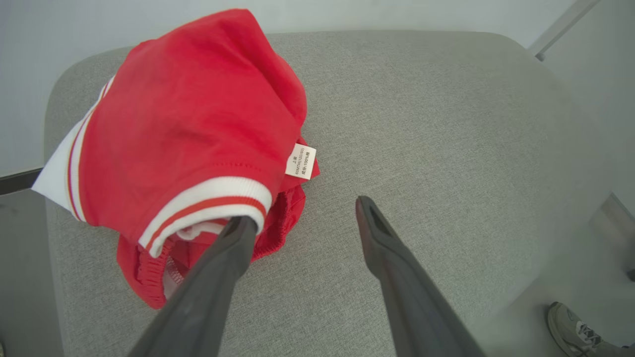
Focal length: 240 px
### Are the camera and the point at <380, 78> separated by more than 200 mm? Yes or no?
Yes

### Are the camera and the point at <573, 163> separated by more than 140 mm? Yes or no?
Yes

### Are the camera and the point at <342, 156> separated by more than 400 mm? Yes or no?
No

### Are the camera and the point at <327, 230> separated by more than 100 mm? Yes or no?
Yes

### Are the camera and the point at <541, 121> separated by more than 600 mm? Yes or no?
No

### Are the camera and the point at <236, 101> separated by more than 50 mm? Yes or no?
Yes

